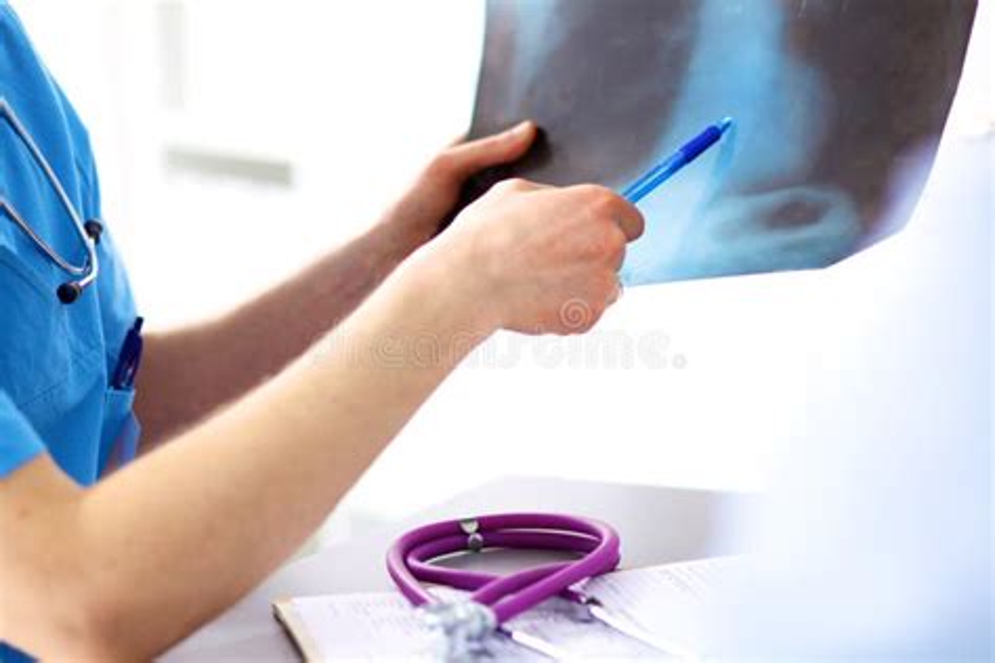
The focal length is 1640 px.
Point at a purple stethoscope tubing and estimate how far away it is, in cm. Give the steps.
Pixel: (504, 536)
Edge pixels: (387, 567), (618, 550)
Span in pixels = sqrt((618 - 387)^2 + (567 - 550)^2) = 232 px
True span ≈ 12.3 cm
Depth = focal length * true span / span in pixels = 1640 * 12.3 / 232 = 86.9 cm
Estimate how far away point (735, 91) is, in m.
0.901
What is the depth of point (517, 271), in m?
0.826
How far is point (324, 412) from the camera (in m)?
0.764
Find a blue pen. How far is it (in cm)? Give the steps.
Pixel: (676, 162)
Edge pixels: (626, 198), (731, 118)
Span in pixels = sqrt((731 - 626)^2 + (198 - 118)^2) = 132 px
True span ≈ 7.2 cm
Depth = focal length * true span / span in pixels = 1640 * 7.2 / 132 = 89.5 cm
